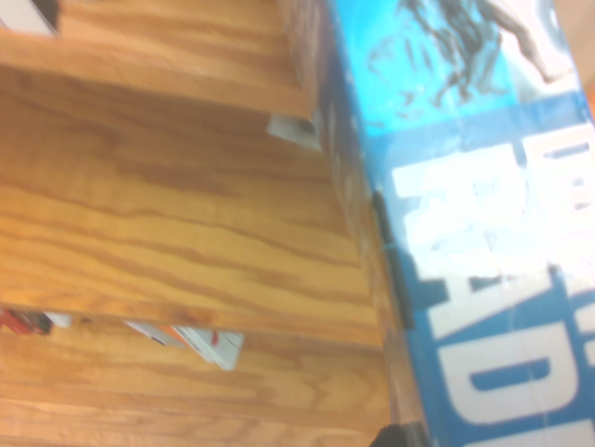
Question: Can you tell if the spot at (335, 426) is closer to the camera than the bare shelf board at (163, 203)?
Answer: Nope.

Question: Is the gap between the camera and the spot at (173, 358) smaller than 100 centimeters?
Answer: Yep.

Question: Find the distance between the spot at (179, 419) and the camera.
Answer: 77 centimeters.

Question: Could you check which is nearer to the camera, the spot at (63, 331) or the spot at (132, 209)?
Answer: The spot at (132, 209).

